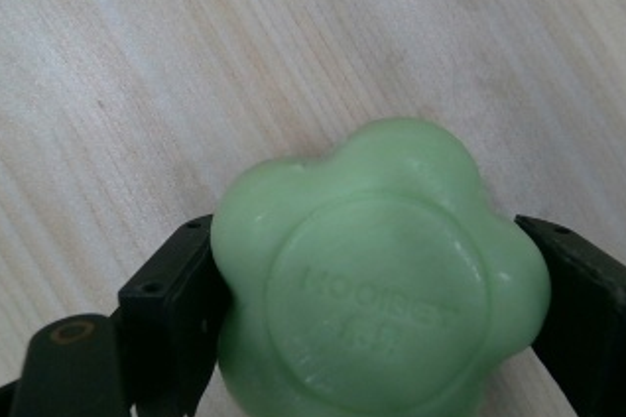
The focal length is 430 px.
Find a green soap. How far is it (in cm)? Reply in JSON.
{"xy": [388, 282], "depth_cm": 6.2}
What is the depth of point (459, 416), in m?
0.065
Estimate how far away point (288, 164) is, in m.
0.071
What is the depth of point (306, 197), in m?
0.065
